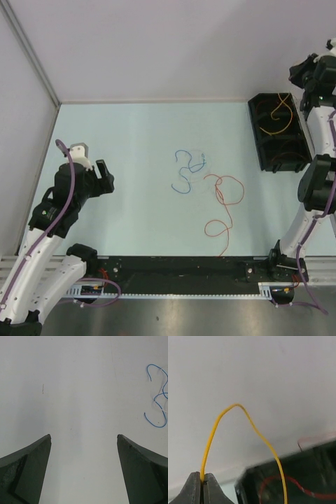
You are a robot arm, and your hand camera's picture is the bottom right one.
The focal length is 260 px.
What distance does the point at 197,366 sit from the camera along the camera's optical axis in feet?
1.026

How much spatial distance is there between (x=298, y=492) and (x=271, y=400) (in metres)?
0.161

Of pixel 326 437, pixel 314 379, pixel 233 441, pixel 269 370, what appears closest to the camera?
pixel 269 370

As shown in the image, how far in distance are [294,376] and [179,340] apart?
6.21 inches

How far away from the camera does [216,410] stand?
0.381 metres

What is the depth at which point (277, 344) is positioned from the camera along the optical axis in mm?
319

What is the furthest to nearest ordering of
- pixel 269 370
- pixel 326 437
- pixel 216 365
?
pixel 326 437 → pixel 269 370 → pixel 216 365

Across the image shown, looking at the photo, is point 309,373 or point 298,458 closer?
point 309,373

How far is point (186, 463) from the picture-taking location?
0.472 metres

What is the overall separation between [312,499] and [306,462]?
6.4 cm

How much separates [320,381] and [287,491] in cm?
18.2

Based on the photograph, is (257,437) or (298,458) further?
(257,437)

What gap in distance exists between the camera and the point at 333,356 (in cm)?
35.3

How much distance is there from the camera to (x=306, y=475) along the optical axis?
441 millimetres

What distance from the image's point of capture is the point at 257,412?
405 mm

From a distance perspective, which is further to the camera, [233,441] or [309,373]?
[233,441]

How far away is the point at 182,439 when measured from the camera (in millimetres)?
414

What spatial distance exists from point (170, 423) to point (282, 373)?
0.171 m

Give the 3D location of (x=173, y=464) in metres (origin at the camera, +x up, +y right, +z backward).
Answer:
(-0.082, -0.144, -0.467)

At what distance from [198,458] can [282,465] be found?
15.5 centimetres

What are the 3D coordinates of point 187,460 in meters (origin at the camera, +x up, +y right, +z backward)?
(-0.072, -0.118, -0.464)

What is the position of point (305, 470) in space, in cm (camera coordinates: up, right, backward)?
(-8.0, 8.2, -42.8)

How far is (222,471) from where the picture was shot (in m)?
0.518
